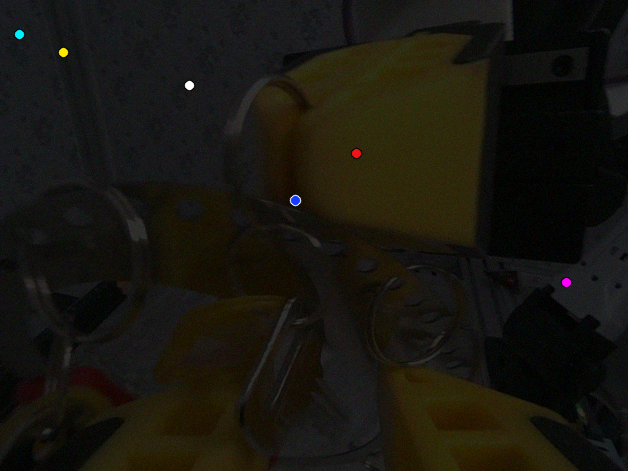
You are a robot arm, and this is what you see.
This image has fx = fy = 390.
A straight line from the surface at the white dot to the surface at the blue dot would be 69.8 cm long.
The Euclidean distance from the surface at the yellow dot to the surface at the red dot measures 80.7 cm.
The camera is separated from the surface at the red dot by 6.1 cm.
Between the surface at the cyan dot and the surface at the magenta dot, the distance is 82.5 cm.
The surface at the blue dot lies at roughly 6.4 cm from the camera.
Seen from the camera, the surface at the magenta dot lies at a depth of 36.9 cm.
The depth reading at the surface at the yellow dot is 65.9 cm.
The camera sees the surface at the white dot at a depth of 67.3 cm.
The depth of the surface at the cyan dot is 59.5 cm.
